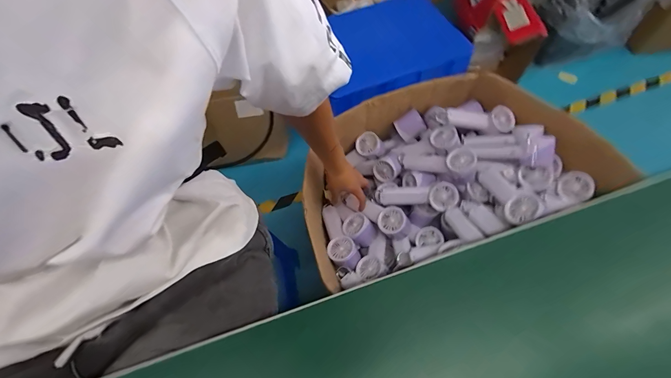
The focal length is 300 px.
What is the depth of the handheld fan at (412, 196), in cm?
71.6
